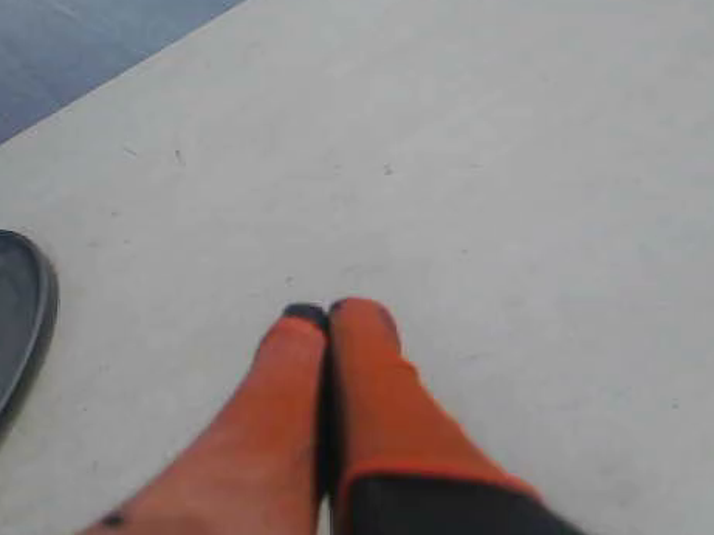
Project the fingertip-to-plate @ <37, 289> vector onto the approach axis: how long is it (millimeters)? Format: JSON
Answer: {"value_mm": 324}
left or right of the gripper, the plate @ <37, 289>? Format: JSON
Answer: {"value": "left"}
